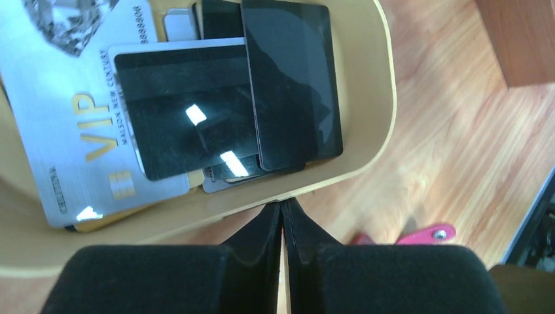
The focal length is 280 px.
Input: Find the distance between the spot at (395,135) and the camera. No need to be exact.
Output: 22cm
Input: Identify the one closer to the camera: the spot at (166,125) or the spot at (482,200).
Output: the spot at (166,125)
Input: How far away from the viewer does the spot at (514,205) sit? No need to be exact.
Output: 32cm
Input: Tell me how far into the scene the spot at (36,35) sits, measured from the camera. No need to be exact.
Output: 10cm
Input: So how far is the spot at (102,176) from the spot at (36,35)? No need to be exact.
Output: 6cm
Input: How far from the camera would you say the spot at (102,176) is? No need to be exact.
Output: 11cm
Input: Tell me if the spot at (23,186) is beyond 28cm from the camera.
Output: no
